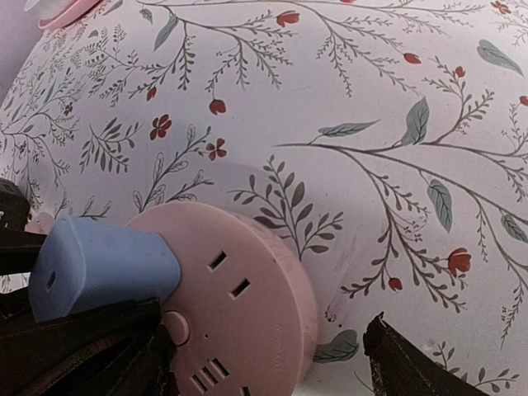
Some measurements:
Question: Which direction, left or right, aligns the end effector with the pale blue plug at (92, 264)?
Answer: In this image, the pale blue plug at (92, 264) sits on the gripper's left.

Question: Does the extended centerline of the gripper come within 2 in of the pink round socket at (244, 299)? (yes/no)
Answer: Yes

